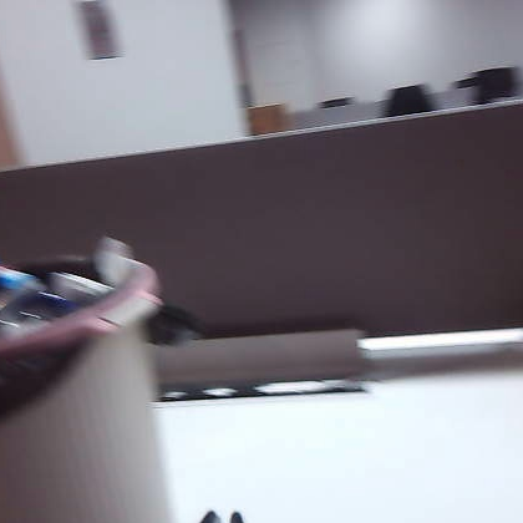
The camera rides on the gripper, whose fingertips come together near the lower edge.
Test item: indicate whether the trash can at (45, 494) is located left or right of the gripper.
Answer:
Left
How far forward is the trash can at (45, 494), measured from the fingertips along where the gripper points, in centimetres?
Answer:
21.4 cm
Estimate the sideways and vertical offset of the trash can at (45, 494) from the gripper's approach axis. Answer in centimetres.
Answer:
Left: 16.2 cm, down: 25.9 cm
